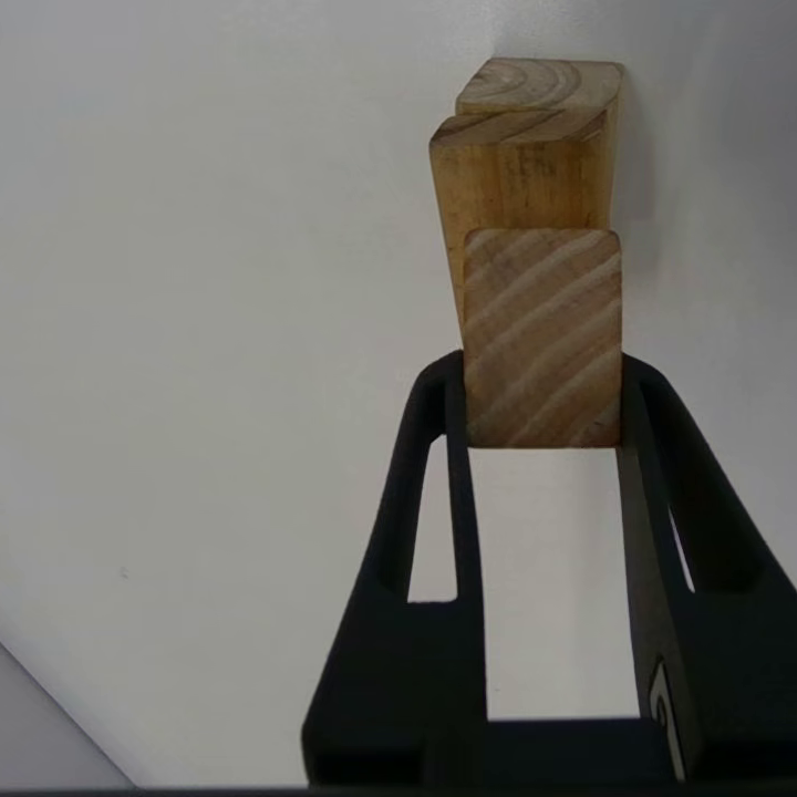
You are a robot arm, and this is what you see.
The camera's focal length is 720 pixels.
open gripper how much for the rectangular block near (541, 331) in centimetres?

About 2.3cm.

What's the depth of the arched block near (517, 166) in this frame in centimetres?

About 11.8cm.

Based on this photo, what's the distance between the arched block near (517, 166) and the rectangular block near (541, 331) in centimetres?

About 3.3cm.

